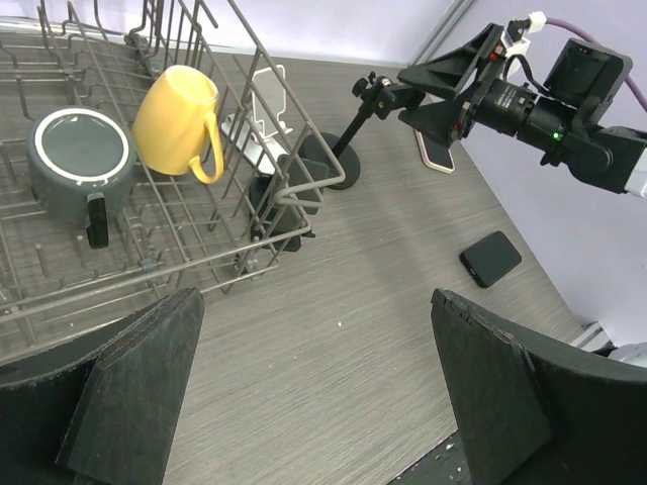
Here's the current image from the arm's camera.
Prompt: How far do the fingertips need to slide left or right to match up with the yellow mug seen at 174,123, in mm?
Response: 150 to the left

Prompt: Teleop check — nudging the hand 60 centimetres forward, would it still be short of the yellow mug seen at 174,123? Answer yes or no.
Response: No.

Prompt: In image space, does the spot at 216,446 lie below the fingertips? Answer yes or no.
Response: Yes.

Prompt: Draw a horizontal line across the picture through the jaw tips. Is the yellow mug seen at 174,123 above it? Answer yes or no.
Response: Yes.

